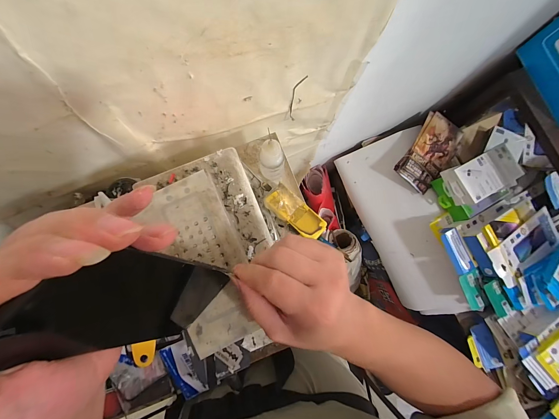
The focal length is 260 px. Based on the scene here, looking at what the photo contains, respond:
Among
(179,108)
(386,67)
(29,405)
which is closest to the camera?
(29,405)

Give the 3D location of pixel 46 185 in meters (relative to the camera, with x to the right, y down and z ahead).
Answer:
(-0.368, -0.039, 0.410)

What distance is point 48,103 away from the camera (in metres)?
0.280

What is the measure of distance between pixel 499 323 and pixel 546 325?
10.4cm

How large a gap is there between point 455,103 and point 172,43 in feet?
2.573

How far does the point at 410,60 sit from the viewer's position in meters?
0.665

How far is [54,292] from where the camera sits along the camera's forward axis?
29.9 cm

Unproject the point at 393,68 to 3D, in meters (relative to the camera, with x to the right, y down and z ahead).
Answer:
(0.307, -0.379, 0.698)

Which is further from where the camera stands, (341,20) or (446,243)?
(446,243)

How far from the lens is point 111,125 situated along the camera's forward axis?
0.343 m

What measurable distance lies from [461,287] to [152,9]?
91.3 cm

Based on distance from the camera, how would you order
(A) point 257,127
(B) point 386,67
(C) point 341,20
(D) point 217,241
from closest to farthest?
(D) point 217,241, (C) point 341,20, (A) point 257,127, (B) point 386,67

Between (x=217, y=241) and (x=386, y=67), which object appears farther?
(x=386, y=67)

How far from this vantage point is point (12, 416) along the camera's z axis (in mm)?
107

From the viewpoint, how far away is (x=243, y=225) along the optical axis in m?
0.315

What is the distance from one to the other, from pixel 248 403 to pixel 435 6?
811mm

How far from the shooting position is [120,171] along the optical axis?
1.500ft

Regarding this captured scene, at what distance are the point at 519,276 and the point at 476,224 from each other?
0.165 meters

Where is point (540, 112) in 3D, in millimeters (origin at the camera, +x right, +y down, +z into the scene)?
(595, -222, 592)

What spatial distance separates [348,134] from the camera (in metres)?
0.860

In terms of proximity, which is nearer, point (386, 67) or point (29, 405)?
point (29, 405)

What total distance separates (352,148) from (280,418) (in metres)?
0.777

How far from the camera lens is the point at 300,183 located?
3.008 feet
